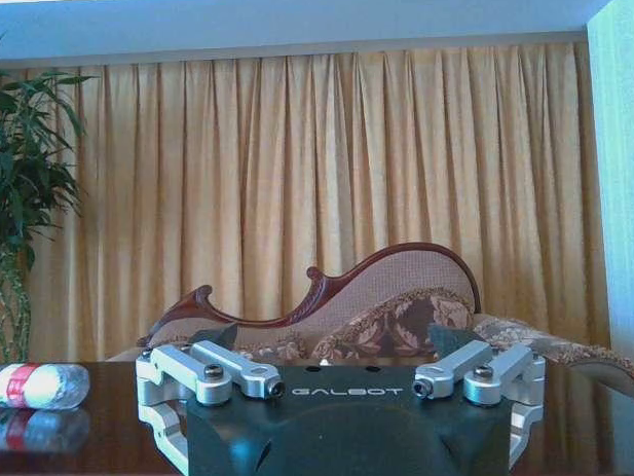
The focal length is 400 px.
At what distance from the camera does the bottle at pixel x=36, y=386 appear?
Roughly 0.579 m from the viewpoint.
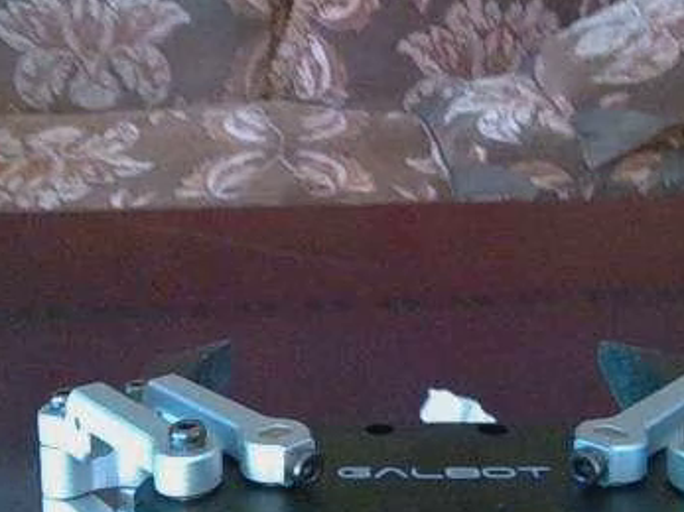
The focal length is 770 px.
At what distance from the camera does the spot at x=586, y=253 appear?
Roughly 0.352 m from the viewpoint.
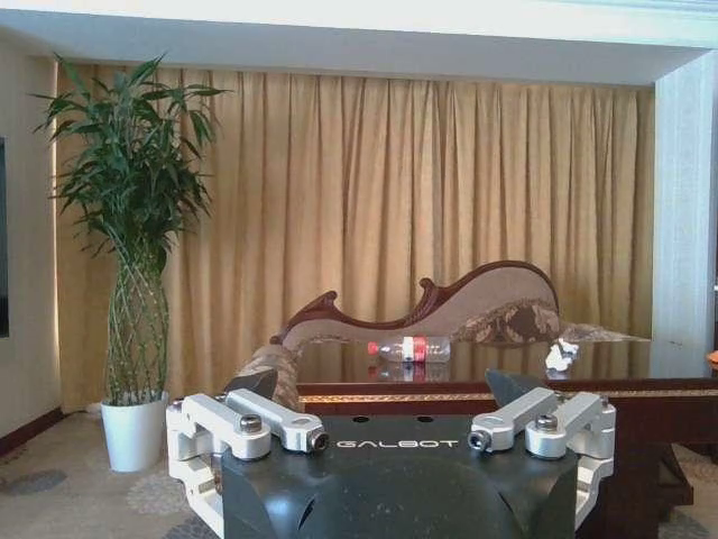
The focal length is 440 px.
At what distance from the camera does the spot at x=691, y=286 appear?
Roughly 2.561 m from the viewpoint.
